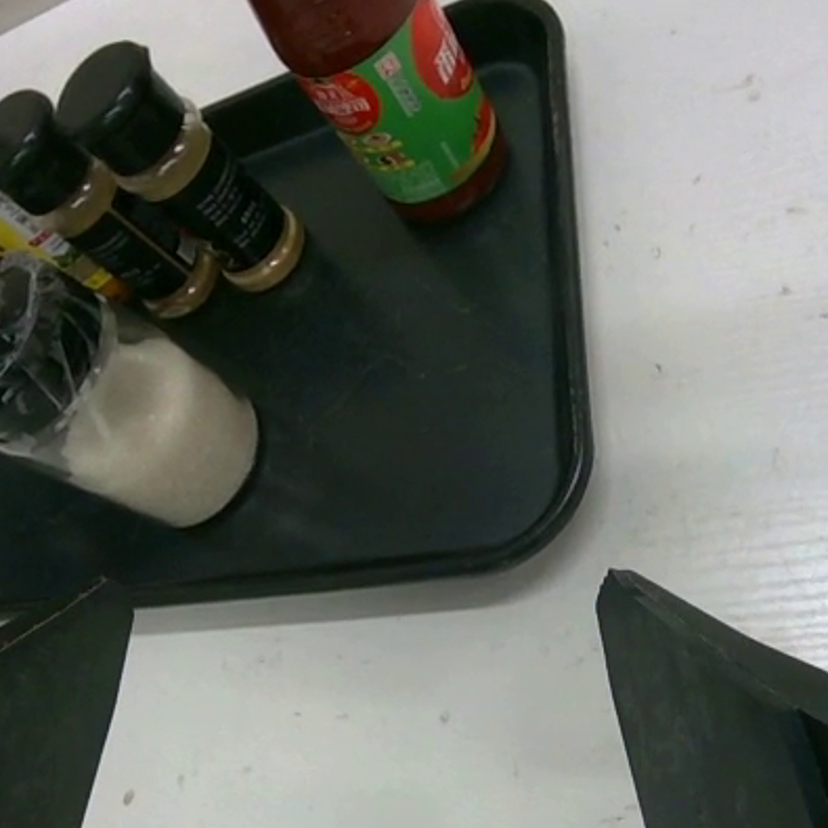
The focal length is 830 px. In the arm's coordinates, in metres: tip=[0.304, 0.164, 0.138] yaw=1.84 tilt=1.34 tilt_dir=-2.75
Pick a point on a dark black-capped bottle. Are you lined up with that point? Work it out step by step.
Dark black-capped bottle: pixel (118, 107)
Going straight down, the gripper lands at: (562, 701)
Gap right in the image ≈ -0.096 m
Gap up in the image ≈ 0.186 m
Image right, in the arm's axes = (cos(yaw), sin(yaw)) = (cos(1.84), sin(1.84)) = (-0.266, 0.964)
Image up, in the arm's axes = (-sin(yaw), cos(yaw)) = (-0.964, -0.266)
Move = gap right * image right + gap up * image up = -0.096 * (-0.266, 0.964) + 0.186 * (-0.964, -0.266) = (-0.154, -0.142) m
Goal = tip + move = (0.304, 0.164) + (-0.154, -0.142) = (0.150, 0.022) m
Length of the move = sqrt((-0.154)^2 + (-0.142)^2) = 0.209 m
Lined up (within 0.02 m)? 0.209 >= 0.02, so no
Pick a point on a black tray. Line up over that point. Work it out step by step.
Black tray: pixel (411, 374)
Going straight down, the gripper lands at: (562, 701)
Gap right in the image ≈ -0.043 m
Gap up in the image ≈ 0.124 m
Image right, in the arm's axes = (cos(yaw), sin(yaw)) = (cos(1.84), sin(1.84)) = (-0.266, 0.964)
Image up, in the arm's axes = (-sin(yaw), cos(yaw)) = (-0.964, -0.266)
Move = gap right * image right + gap up * image up = -0.043 * (-0.266, 0.964) + 0.124 * (-0.964, -0.266) = (-0.108, -0.074) m
Goal = tip + move = (0.304, 0.164) + (-0.108, -0.074) = (0.196, 0.090) m
Length of the move = sqrt((-0.108)^2 + (-0.074)^2) = 0.131 m
Lined up before moving (within 0.02 m)? 0.131 >= 0.02, so no
